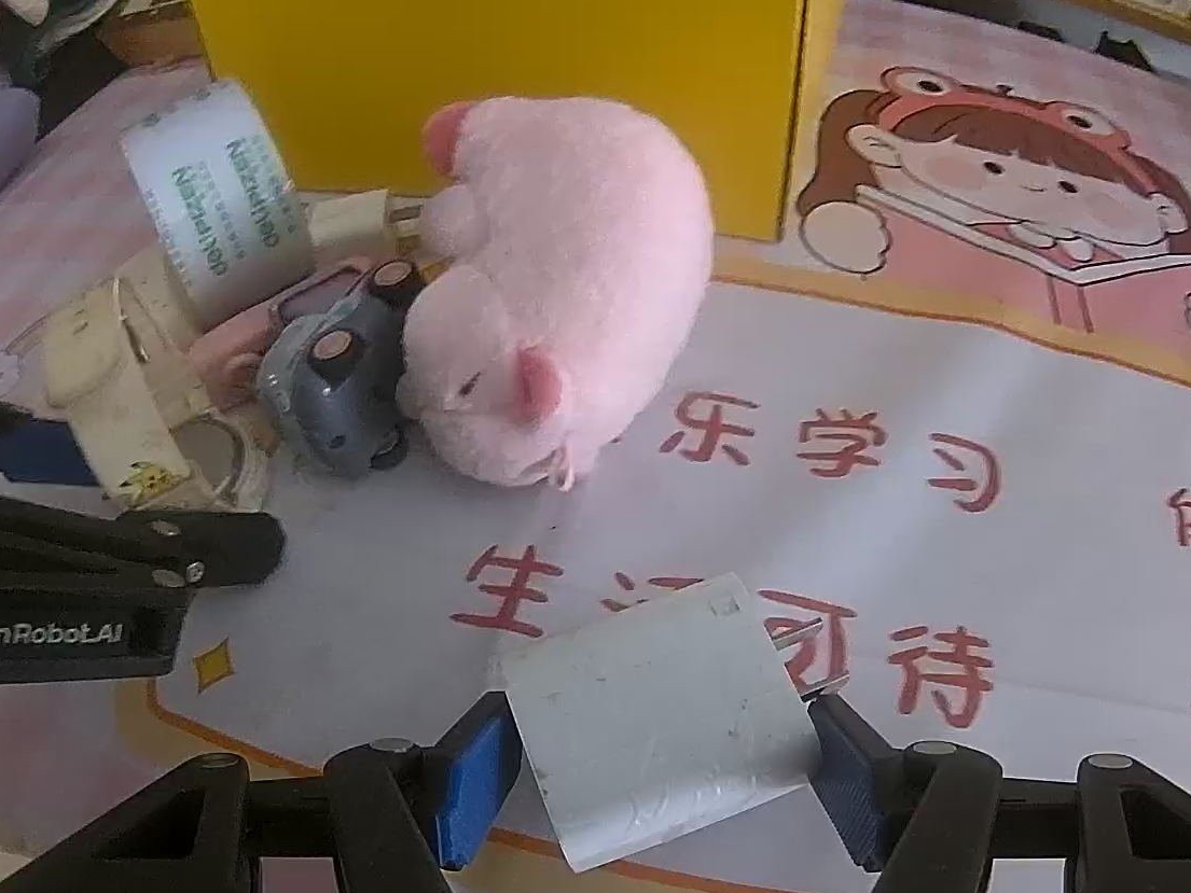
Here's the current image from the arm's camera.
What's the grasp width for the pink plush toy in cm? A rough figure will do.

Roughly 7 cm.

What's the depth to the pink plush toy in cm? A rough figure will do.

Roughly 18 cm.

